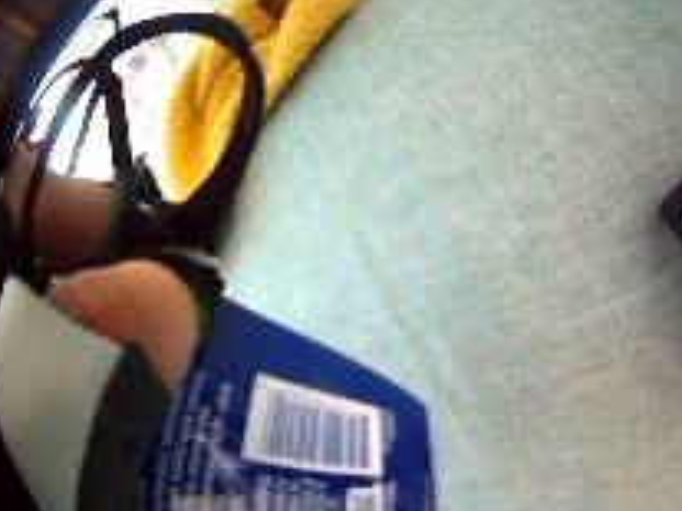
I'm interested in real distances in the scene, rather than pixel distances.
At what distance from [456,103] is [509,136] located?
0.085ft

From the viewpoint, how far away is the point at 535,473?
75mm

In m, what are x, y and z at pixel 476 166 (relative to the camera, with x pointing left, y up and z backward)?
(-0.049, 0.036, -0.091)

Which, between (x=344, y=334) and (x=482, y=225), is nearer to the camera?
(x=482, y=225)

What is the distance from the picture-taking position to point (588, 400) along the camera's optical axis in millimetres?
64

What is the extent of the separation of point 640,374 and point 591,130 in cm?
9.7

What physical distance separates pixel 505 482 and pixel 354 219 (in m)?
0.158

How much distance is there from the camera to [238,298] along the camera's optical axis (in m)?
0.207

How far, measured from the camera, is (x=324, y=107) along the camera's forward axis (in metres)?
0.136

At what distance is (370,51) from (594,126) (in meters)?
0.108

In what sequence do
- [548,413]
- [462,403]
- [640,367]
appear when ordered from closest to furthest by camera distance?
[640,367]
[548,413]
[462,403]

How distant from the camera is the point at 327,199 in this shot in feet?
0.457

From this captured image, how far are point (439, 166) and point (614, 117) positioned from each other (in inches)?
2.90

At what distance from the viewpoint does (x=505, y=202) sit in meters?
0.085

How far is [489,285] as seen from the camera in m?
0.091

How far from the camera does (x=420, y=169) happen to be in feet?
0.349

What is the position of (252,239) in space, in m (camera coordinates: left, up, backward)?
(0.063, 0.012, -0.187)

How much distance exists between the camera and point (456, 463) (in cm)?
10.2

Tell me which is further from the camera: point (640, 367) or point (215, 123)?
point (215, 123)

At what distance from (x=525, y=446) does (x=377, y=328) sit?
0.093 m

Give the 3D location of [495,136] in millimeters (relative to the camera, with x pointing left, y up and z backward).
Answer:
(-55, 47, -84)

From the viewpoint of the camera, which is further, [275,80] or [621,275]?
[275,80]

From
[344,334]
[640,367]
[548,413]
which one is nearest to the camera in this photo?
[640,367]
